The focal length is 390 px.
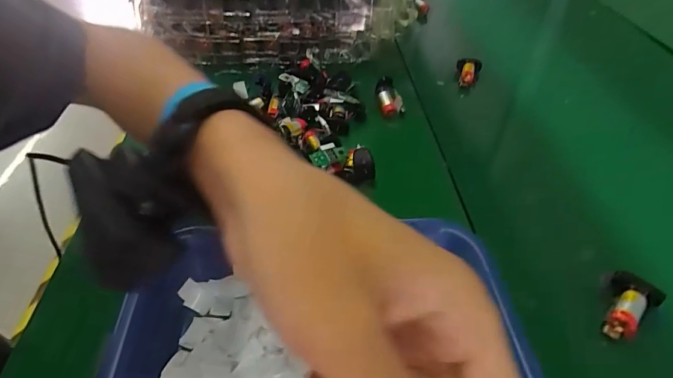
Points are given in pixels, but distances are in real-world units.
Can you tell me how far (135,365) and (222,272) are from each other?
8.1 cm

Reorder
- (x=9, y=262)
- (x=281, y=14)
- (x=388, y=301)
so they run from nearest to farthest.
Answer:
(x=388, y=301) < (x=281, y=14) < (x=9, y=262)

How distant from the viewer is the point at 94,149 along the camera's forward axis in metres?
0.616

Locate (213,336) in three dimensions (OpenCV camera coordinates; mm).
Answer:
(-82, 98, 262)

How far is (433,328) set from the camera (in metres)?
0.125

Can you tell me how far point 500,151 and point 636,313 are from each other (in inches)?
26.09

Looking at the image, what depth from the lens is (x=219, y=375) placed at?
0.239 meters

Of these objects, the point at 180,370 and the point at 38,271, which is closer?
the point at 180,370

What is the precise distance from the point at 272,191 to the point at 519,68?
785 millimetres

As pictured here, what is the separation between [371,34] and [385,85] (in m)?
0.108

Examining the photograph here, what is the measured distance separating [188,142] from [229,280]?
167 millimetres

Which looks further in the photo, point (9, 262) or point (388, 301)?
point (9, 262)

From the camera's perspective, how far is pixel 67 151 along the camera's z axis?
607 millimetres

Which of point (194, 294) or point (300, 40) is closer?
point (194, 294)

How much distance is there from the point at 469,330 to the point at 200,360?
0.629 ft

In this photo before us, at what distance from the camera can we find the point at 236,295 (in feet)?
0.942

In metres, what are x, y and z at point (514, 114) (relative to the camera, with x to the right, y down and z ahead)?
(0.385, -0.160, 0.851)

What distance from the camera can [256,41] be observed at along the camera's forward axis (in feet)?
1.678

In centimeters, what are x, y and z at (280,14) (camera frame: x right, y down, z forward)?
(-6.8, -21.3, 48.1)

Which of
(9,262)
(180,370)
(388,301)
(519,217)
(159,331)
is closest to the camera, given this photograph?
(388,301)

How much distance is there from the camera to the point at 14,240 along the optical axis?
23.68 inches

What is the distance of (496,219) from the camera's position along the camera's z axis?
971 millimetres

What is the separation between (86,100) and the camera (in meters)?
0.301
